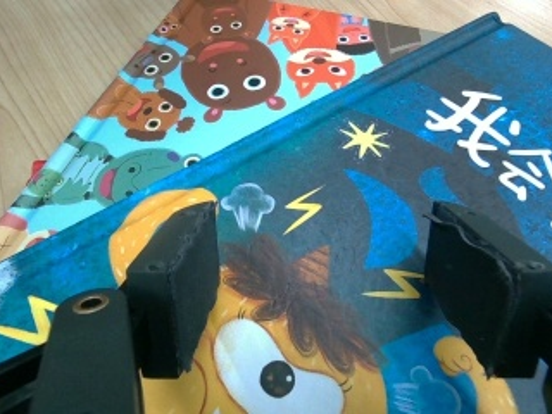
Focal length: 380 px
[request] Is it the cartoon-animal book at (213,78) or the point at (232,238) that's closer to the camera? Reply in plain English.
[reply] The point at (232,238) sits closer.
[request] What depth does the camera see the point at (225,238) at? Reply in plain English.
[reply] About 11.3 centimetres from the camera.
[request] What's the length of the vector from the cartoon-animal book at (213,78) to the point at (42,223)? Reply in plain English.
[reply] I'd say 8.6 centimetres.
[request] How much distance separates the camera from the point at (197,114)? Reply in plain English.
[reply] The camera is 15.1 centimetres from the point at (197,114).
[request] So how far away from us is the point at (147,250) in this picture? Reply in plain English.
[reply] It's roughly 7.3 centimetres from the lens.
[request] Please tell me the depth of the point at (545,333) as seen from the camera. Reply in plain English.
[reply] 6.1 centimetres or so.
